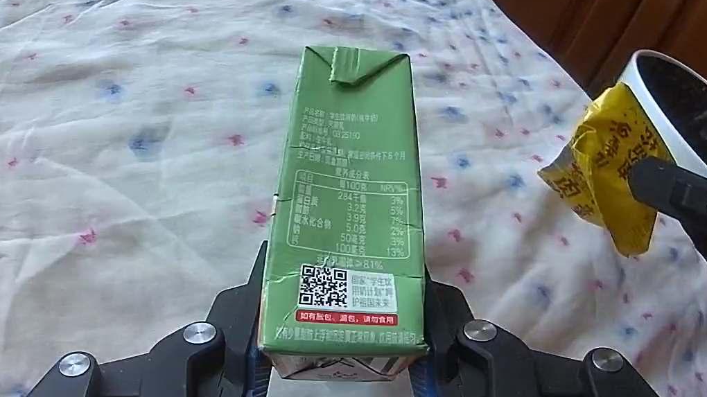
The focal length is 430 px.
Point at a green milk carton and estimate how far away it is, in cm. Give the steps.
Location: (348, 217)
Edges: (273, 212), (422, 214)
Span in pixels = √((422 - 273)² + (214 - 212)²) = 149 px
Physical span ≈ 3.3 cm
Distance from the camera = focal length · physical span / span in pixels = 430 · 3.3 / 149 = 9.5 cm
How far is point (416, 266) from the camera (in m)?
0.085
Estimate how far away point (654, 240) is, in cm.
20.4
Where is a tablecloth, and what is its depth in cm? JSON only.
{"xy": [55, 120], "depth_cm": 18.0}
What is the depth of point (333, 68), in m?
0.116
